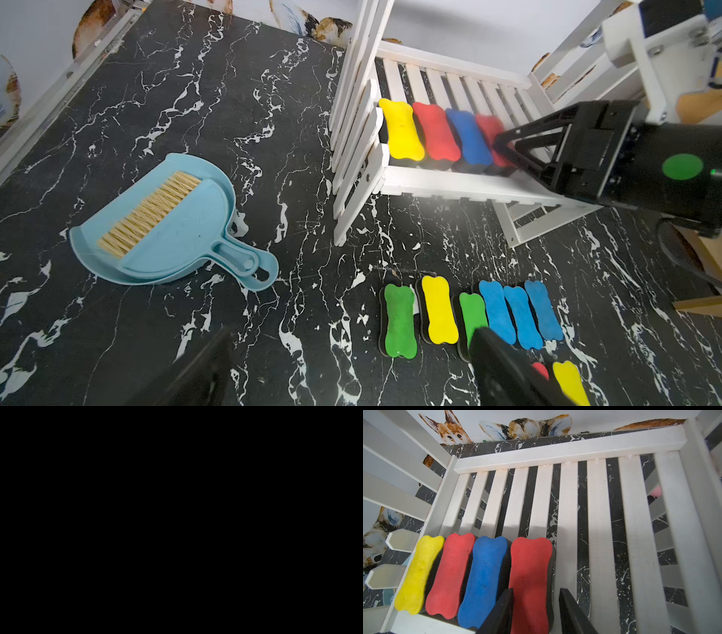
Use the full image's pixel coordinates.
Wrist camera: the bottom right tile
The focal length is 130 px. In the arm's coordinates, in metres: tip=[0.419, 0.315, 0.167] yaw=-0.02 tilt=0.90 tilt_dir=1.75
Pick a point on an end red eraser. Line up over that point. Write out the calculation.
End red eraser: pixel (530, 565)
Going straight down, the gripper lands at: (537, 594)
Gap right in the picture: about -0.005 m
Gap up in the picture: about 0.020 m
Picture right, in the arm's axes = (cos(yaw), sin(yaw)) = (cos(-0.02), sin(-0.02)) = (1.000, -0.020)
Picture up, in the arm's axes = (-sin(yaw), cos(yaw)) = (0.020, 1.000)
Move = gap right * picture right + gap up * picture up = -0.005 * (1.000, -0.020) + 0.020 * (0.020, 1.000) = (-0.005, 0.020) m
Goal = tip + move = (0.419, 0.315) + (-0.005, 0.020) = (0.414, 0.335) m
Length of the move = sqrt((-0.005)^2 + 0.020^2) = 0.021 m
Lined up before moving (within 0.02 m)? 0.021 >= 0.02, so no
